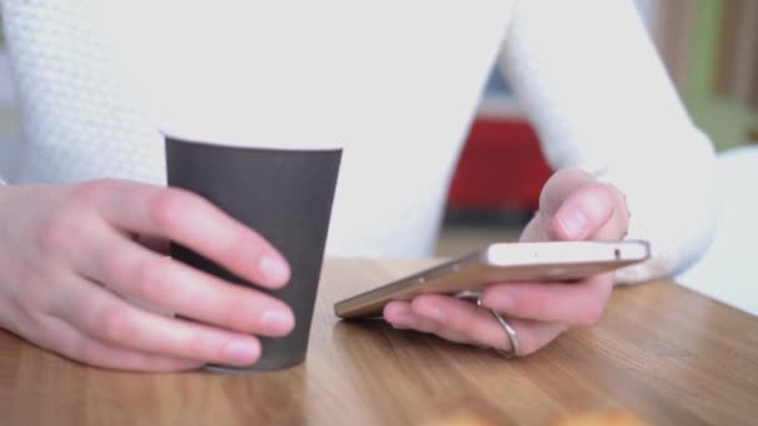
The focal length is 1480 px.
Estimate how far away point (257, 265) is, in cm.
49.1
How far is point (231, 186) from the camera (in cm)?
50.3
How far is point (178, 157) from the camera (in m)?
0.508
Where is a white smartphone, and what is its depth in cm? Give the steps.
Location: (501, 270)
Endpoints: (334, 305), (648, 246)
Span in the image = sqrt((648 - 334)^2 + (305 - 246)^2) = 319 px
Actual span: about 11.4 cm
Depth = focal length * actual span / span in the image = 1480 * 11.4 / 319 = 52.9 cm
